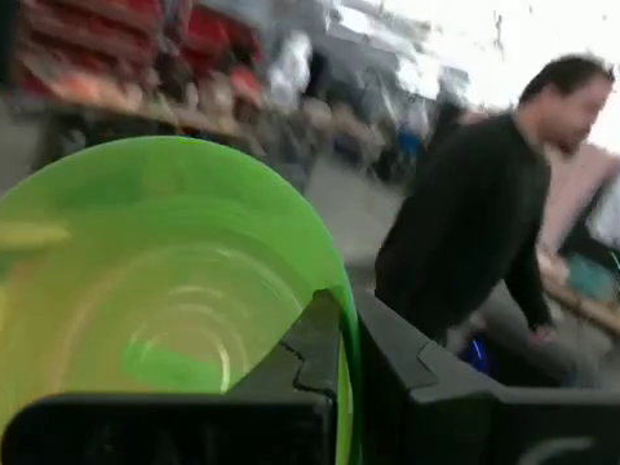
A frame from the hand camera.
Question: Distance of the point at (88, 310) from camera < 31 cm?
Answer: yep

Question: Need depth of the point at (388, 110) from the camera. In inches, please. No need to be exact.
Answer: approx. 196 in

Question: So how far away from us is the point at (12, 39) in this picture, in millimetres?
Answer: approx. 3311 mm

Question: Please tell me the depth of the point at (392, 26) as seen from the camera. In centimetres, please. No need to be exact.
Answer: approx. 471 cm

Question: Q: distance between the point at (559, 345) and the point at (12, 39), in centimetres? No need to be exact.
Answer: approx. 446 cm

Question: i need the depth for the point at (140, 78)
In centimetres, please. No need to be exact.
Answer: approx. 313 cm

